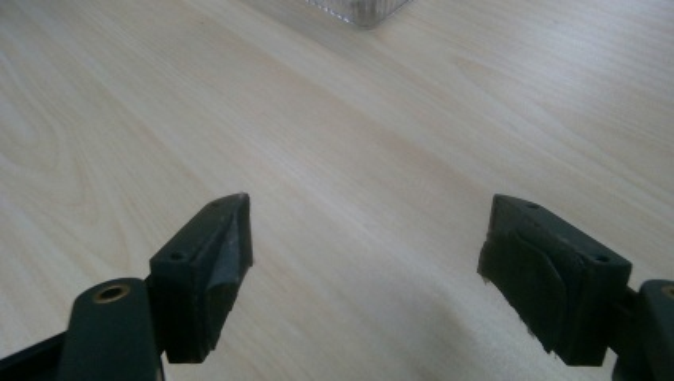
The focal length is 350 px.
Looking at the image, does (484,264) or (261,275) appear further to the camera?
(261,275)

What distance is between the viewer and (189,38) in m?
0.219

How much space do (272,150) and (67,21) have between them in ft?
0.628

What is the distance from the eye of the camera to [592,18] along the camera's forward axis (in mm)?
210

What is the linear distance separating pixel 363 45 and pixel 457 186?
107 millimetres

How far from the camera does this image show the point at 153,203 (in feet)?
0.533

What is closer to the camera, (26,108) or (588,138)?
(588,138)

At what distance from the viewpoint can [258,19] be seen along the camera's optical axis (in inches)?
8.86

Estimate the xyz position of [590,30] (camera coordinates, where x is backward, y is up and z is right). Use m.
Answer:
(-0.204, 0.096, 0.152)

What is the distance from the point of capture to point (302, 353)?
0.421 ft

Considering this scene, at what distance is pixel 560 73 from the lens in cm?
18.9

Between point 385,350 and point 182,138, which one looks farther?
point 182,138

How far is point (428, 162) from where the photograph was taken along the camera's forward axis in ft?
0.543

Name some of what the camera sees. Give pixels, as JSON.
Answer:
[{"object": "clear container", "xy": [360, 10]}]

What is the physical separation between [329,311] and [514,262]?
0.074 metres

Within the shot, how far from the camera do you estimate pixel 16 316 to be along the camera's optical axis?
14.0cm

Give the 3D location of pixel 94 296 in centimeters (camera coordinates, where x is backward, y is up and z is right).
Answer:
(-6.2, -1.9, -4.4)

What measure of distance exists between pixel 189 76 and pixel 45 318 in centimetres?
13.9
